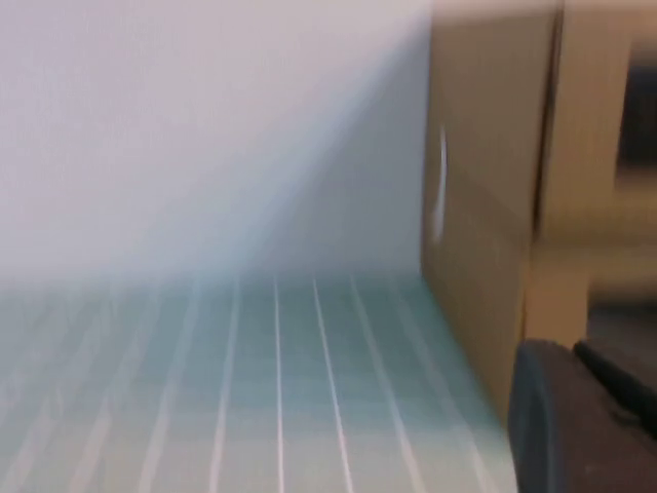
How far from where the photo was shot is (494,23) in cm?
45.1

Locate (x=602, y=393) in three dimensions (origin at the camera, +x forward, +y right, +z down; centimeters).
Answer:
(9.3, 4.1, 2.1)

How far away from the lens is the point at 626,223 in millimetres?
352

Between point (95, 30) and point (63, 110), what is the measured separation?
0.088 m

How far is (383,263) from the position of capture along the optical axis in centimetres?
72.2

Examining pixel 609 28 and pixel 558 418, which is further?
pixel 609 28

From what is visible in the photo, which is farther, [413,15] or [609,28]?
[413,15]

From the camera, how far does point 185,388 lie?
1.715 ft

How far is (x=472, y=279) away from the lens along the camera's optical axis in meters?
0.520

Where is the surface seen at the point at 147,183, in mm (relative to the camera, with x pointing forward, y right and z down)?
(670, -188, -77)

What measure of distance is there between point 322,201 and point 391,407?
272 millimetres

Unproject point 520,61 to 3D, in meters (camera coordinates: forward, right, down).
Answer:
(0.407, 0.129, -0.126)

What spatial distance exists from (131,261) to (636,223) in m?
0.524

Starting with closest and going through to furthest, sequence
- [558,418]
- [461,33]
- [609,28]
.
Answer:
[558,418], [609,28], [461,33]

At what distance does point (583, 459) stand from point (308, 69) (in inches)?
23.79

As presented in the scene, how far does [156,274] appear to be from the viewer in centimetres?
70.8

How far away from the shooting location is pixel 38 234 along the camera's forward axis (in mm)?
683

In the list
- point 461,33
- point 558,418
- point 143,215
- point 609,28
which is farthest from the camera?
point 143,215

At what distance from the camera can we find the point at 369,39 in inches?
24.82

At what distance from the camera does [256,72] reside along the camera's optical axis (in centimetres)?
63.5

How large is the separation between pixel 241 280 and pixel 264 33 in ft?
0.902

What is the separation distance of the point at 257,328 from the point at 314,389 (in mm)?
123

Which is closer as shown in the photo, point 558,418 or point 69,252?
point 558,418
